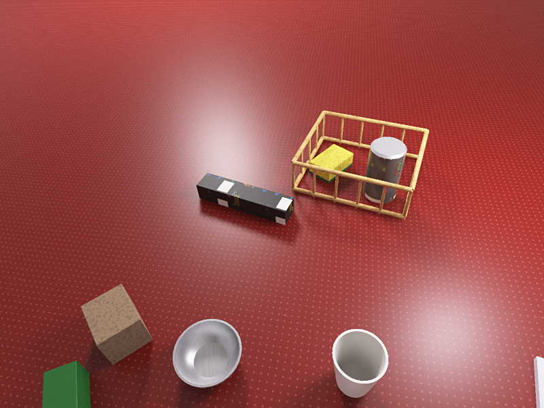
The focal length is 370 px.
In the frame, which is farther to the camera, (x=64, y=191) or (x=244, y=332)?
(x=64, y=191)

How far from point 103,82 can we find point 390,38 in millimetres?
993

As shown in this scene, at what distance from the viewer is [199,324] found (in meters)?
0.560

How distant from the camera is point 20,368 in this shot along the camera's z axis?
0.558 m

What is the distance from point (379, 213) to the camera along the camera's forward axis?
740 mm

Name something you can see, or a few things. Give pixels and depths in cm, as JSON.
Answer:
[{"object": "box", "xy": [115, 324], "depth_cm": 52.9}, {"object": "sponge", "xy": [332, 161], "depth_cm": 80.9}, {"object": "cup", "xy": [358, 362], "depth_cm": 52.9}, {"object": "can", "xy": [384, 167], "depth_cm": 69.0}]

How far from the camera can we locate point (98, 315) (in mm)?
541

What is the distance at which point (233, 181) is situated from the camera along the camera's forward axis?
772 mm

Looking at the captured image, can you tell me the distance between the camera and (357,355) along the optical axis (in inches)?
20.53

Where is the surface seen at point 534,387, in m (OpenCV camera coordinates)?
(0.353, 0.247, 0.504)

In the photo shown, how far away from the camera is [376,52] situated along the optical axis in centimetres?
125.3

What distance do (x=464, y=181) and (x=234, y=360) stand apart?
595 millimetres

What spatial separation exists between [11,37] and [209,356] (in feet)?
5.437

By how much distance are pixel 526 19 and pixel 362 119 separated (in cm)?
104.5

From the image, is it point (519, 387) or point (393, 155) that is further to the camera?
point (393, 155)

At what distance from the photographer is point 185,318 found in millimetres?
602

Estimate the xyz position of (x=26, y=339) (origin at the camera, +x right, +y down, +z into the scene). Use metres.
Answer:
(-0.388, 0.214, 0.591)

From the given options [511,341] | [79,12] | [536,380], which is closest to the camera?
[536,380]
